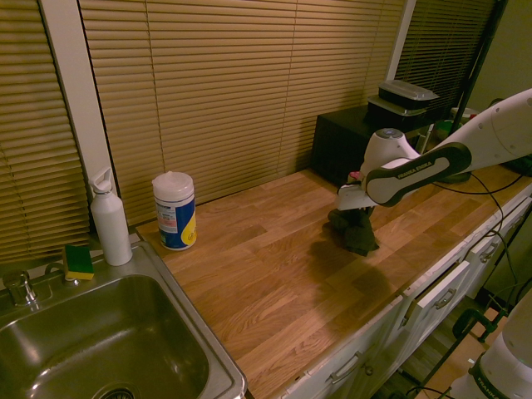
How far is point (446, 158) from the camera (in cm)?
64.4
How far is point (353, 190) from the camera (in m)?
0.942
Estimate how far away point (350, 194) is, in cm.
94.5
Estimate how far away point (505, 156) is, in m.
0.607
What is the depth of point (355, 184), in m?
0.939
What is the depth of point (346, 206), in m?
0.976
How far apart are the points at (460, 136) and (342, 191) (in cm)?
36.3
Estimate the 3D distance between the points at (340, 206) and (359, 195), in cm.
6.3
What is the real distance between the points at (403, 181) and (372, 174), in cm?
8.2
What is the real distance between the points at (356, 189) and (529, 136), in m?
0.438
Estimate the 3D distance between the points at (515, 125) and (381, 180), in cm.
27.0
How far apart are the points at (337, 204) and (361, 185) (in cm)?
8.7
